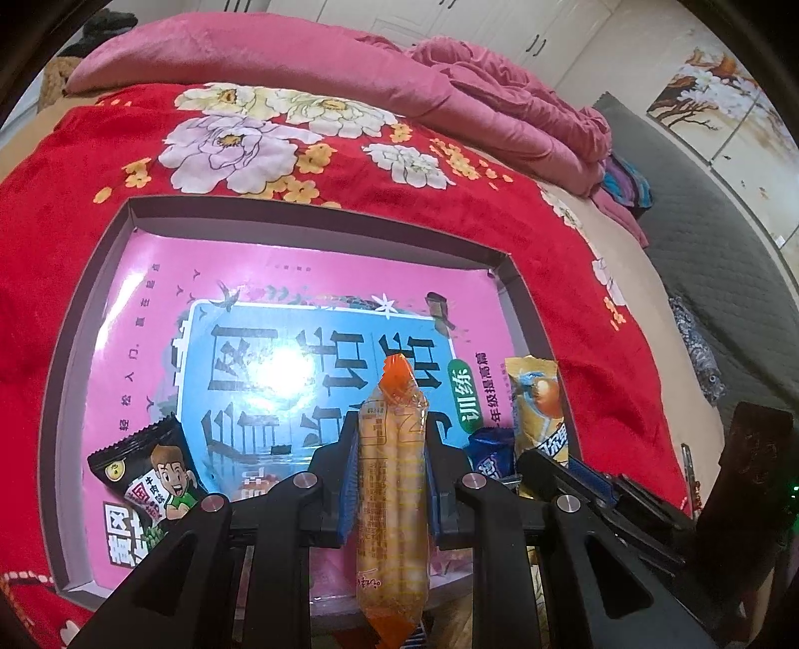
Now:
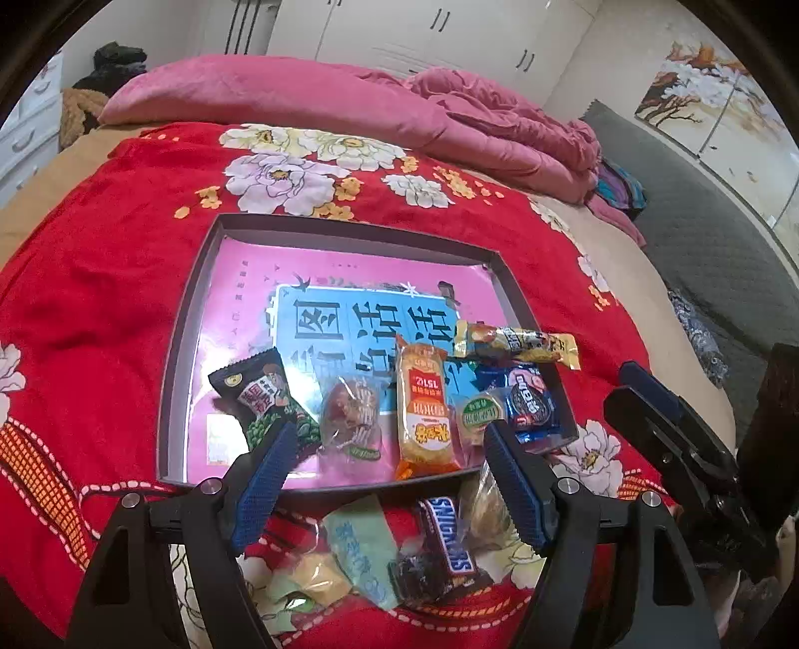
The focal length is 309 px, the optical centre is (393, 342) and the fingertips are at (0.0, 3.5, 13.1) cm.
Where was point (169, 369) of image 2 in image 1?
[44, 444]
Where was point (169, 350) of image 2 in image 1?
[42, 415]
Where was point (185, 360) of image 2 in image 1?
[69, 422]
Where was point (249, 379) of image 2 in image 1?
[133, 474]
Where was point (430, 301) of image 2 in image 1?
[413, 323]
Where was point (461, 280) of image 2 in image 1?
[458, 292]
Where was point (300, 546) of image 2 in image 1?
out of view
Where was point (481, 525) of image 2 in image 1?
out of view
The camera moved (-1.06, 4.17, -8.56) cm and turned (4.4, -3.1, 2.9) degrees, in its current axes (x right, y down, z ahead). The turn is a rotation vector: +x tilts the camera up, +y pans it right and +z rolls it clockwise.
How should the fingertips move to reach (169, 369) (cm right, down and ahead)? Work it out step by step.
Same point in image 1: (44, 444)
Lens distortion: too large to triangulate
Depth by eye ≈ 14.9 cm
Right of the camera ≈ -13.4 cm
Down from the camera ≈ 1.6 cm
Offset = (right, down, depth) - fingertips = (-13.4, 1.6, 14.9) - (0.0, 3.5, 13.1) = (-13.4, -1.9, 1.8) cm
Between the fingers? no
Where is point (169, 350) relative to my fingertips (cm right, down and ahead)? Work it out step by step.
Same point in image 1: (42, 415)
Lens distortion: too large to triangulate
Depth by eye ≈ 15.0 cm
Right of the camera ≈ -13.5 cm
Down from the camera ≈ 0.5 cm
Offset = (right, down, depth) - fingertips = (-13.5, 0.5, 15.0) - (0.0, 3.5, 13.1) = (-13.5, -3.0, 1.9) cm
Between the fingers? no
